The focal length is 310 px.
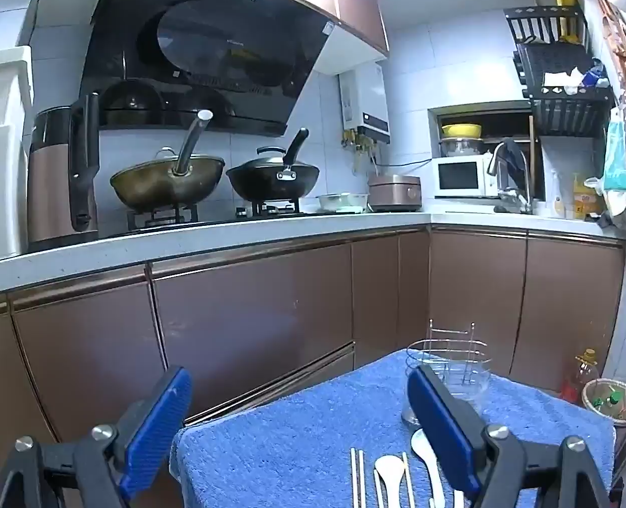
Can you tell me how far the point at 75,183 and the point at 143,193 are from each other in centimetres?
27.9

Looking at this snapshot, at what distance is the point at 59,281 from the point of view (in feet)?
1.16

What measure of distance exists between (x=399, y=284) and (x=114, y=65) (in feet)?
4.09

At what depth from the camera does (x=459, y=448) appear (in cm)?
6.9

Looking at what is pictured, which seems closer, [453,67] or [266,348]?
[266,348]

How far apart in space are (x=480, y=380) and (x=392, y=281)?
678 millimetres

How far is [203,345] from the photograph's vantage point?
1.815ft

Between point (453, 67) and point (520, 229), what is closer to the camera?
point (520, 229)

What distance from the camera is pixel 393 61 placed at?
1814 mm

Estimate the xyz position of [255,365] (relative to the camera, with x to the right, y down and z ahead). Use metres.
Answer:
(-0.128, 0.248, 0.651)

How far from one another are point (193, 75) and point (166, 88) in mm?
150

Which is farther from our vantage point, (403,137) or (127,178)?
(403,137)

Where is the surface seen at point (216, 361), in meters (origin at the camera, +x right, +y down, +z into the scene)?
(-0.195, 0.215, 0.576)

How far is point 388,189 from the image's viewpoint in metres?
1.68

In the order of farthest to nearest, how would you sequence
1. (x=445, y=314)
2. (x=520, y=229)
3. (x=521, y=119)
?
(x=521, y=119) > (x=445, y=314) > (x=520, y=229)

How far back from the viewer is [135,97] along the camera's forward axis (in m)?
0.82

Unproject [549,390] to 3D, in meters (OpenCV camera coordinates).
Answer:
(1.034, 0.550, 0.936)

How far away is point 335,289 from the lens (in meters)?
0.84

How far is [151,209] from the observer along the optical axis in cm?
71.9

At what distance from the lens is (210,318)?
56.5 cm

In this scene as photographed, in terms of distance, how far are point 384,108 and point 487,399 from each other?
5.853 feet

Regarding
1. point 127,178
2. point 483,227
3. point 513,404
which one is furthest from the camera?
point 483,227

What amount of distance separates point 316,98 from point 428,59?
0.86 m
